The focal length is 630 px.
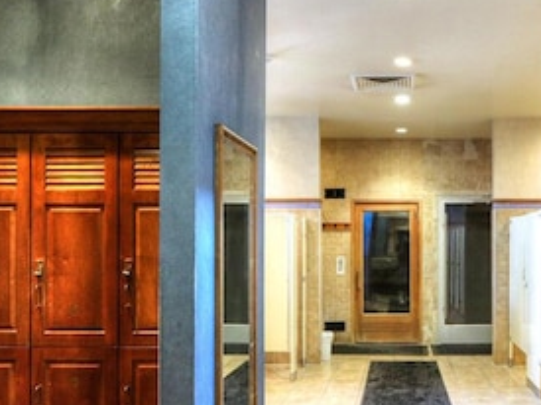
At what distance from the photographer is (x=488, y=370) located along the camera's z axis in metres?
7.45

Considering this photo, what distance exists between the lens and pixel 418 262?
9559 millimetres

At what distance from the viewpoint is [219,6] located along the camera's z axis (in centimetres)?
269

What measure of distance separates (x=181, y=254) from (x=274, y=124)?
19.1ft

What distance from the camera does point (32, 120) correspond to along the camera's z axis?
130 inches

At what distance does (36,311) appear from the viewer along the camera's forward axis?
326 centimetres

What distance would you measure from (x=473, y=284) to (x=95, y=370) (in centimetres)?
749

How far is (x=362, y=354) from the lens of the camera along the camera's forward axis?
8.86m

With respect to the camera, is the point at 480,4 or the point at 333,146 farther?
the point at 333,146

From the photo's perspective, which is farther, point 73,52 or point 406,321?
point 406,321

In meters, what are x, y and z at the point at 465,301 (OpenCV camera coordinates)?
(3.05, 1.56, 9.51)

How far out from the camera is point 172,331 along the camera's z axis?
238 centimetres

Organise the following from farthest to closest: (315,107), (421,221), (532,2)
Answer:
(421,221)
(315,107)
(532,2)

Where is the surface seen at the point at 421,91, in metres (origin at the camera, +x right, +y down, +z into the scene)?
(1.62, -1.18, 6.63)

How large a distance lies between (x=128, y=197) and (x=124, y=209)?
6 cm

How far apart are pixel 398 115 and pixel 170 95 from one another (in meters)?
5.84

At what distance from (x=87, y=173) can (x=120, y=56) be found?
584mm

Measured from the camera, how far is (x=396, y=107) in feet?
24.4

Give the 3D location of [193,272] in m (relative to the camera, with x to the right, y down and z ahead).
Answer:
(-0.26, 0.25, 2.38)

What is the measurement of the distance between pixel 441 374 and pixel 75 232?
5.42 m

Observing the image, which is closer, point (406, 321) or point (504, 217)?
point (504, 217)

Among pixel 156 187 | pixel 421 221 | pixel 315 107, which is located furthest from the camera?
pixel 421 221

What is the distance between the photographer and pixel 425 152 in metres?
9.54
